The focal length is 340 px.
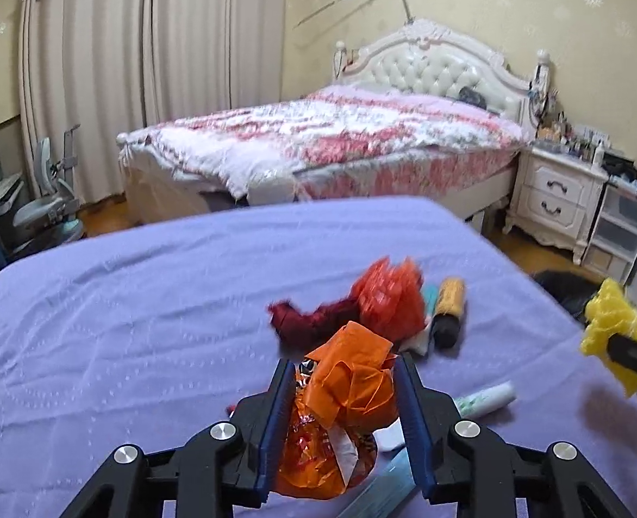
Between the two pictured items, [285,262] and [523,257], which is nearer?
[285,262]

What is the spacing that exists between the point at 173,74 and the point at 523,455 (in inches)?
120.25

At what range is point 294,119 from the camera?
4.418ft

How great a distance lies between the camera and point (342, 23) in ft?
8.46

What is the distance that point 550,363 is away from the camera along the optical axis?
20.6 cm

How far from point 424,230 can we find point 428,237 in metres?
0.02

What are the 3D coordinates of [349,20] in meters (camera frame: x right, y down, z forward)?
(0.238, -2.218, 2.510)

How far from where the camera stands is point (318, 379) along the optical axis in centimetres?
11.2

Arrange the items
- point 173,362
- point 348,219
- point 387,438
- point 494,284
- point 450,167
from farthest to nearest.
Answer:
point 450,167, point 348,219, point 494,284, point 173,362, point 387,438

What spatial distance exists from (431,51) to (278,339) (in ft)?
8.35

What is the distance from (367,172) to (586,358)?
699 millimetres

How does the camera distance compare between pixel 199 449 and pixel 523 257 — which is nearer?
pixel 199 449

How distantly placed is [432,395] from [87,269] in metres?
0.41

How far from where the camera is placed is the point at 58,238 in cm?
169.4

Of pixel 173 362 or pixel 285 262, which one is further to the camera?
pixel 285 262

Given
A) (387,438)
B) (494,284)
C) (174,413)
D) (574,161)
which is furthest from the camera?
(574,161)

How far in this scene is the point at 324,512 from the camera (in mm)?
135

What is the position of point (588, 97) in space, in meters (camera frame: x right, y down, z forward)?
(1.645, -1.072, 1.383)

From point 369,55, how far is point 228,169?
7.937 feet

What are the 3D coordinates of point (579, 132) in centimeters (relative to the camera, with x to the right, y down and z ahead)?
(160.7, -84.4, 151.4)

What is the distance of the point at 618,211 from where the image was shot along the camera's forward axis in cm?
123.1

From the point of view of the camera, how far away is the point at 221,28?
2.38 m

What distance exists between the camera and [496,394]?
17.4 cm
